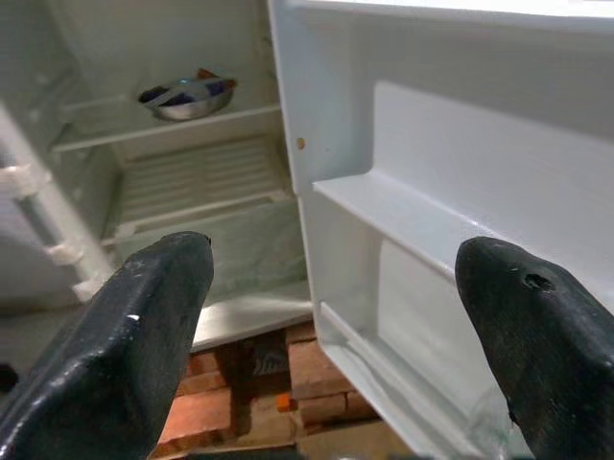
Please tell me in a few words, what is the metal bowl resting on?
A shelf inside the refrigerator
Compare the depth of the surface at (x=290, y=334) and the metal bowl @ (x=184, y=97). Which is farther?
The surface at (x=290, y=334).
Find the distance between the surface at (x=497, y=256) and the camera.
0.084 m.
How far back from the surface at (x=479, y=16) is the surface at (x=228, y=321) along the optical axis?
0.552 m.
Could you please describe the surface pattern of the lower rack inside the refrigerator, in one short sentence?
It has a pattern of parallel slats with gaps between them.
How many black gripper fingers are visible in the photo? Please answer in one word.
Two
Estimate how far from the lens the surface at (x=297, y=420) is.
0.811 m.
